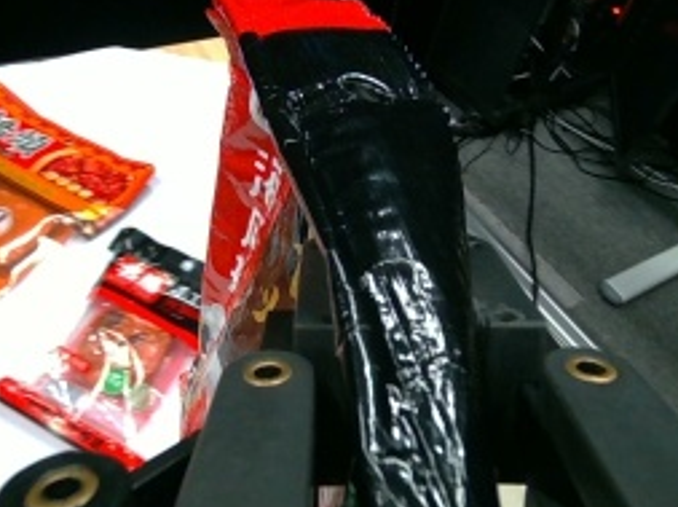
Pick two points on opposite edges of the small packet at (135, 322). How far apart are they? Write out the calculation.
Physical span: about 14.7 cm
Endpoints: (67, 438), (177, 254)
Span in the image = sqrt((177 - 67)^2 + (438 - 254)^2) = 214 px
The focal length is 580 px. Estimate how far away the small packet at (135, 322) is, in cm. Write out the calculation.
Distance = focal length * physical span / span in the image = 580 * 14.7 / 214 = 39.8 cm
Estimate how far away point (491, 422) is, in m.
0.078
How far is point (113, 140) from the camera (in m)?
0.531
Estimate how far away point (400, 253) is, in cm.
8.2
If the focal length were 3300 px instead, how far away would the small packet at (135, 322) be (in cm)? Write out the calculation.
Distance = focal length * physical span / span in the image = 3300 * 14.7 / 214 = 226.7 cm
